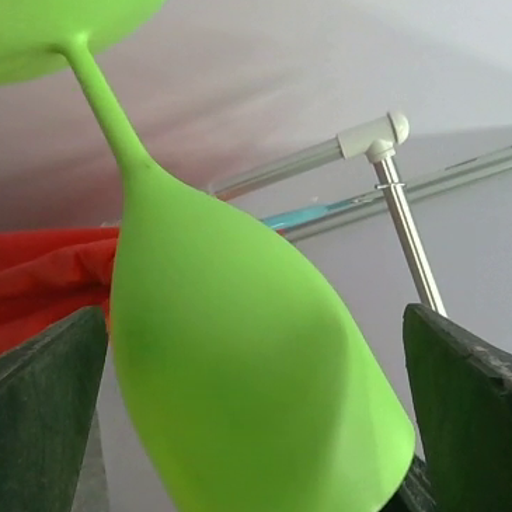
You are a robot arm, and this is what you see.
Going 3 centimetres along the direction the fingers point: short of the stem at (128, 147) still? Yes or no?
yes
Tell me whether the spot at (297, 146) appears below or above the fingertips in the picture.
above
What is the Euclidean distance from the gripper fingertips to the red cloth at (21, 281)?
33.0 centimetres
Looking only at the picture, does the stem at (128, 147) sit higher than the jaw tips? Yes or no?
yes
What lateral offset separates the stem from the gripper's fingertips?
left by 3.8 centimetres
